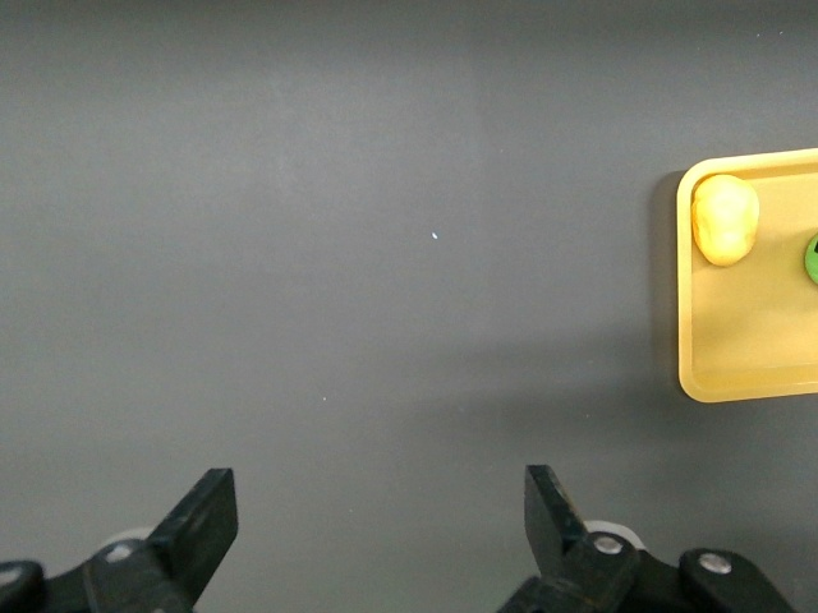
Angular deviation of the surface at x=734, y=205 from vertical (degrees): 81
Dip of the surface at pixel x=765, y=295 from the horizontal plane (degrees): 1
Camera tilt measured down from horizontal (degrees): 81
